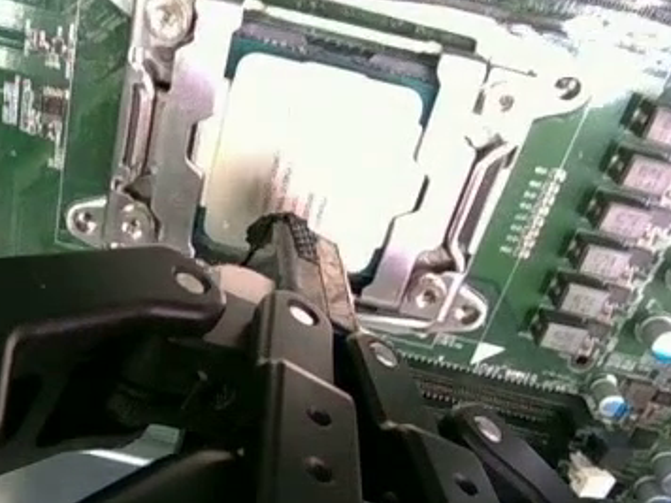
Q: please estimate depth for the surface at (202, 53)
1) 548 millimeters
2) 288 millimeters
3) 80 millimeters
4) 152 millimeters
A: 4
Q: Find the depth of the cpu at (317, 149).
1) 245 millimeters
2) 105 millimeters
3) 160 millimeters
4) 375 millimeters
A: 3
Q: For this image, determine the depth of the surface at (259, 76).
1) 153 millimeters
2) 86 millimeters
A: 1
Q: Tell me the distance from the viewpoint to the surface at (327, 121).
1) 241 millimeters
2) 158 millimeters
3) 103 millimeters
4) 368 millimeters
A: 2
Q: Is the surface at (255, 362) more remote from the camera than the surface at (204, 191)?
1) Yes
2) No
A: 2
